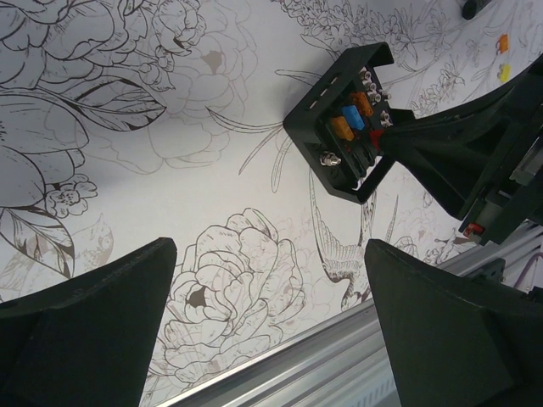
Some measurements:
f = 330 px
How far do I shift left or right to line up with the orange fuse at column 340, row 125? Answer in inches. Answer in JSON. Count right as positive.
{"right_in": 2}

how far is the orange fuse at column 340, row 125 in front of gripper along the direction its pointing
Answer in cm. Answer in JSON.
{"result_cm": 10}

